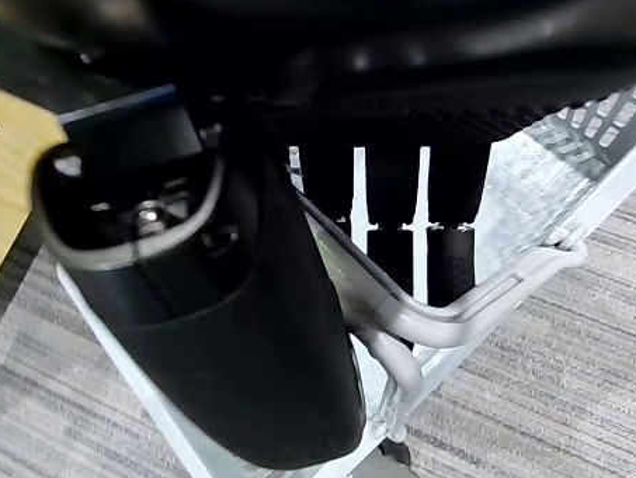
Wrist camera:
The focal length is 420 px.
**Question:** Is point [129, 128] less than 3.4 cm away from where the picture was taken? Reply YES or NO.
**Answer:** NO.

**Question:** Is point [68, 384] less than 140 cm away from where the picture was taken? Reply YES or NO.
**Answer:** YES.

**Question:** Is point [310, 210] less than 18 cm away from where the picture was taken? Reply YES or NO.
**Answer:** YES.

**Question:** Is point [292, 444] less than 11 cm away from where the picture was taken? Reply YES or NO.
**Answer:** YES.

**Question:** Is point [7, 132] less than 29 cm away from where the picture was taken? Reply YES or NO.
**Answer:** NO.

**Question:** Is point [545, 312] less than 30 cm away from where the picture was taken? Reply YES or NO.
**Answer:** NO.

